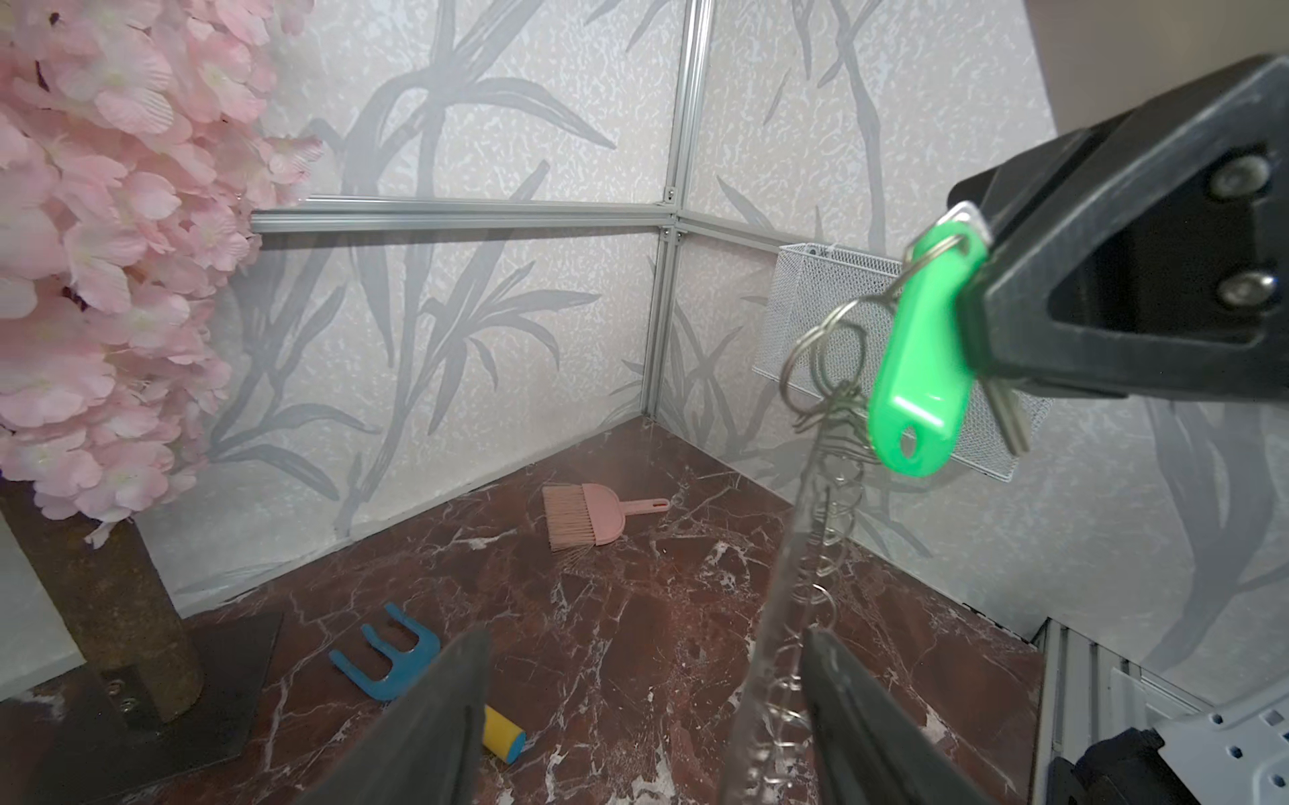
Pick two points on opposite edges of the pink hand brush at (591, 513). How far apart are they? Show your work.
Real size ≈ 19.2 cm
Edges: (547, 519), (668, 503)
Apparent size = sqrt((668 - 547)^2 + (519 - 503)^2) = 122 px
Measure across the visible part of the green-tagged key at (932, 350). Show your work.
Real size ≈ 4.8 cm
Edges: (899, 472), (967, 224)
Apparent size = sqrt((967 - 899)^2 + (472 - 224)^2) = 257 px
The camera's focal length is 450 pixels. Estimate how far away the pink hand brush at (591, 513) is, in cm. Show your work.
Depth = focal length * real size / apparent size = 450 * 19.2 / 122 = 70.8 cm
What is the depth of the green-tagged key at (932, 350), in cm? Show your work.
Depth = focal length * real size / apparent size = 450 * 4.8 / 257 = 8.4 cm
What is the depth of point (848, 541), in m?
0.709
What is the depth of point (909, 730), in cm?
6.7
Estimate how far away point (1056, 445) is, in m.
0.572
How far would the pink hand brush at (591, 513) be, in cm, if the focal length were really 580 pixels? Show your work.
Depth = focal length * real size / apparent size = 580 * 19.2 / 122 = 91.3 cm
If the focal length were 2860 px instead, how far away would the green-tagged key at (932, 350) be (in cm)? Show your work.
Depth = focal length * real size / apparent size = 2860 * 4.8 / 257 = 53.4 cm
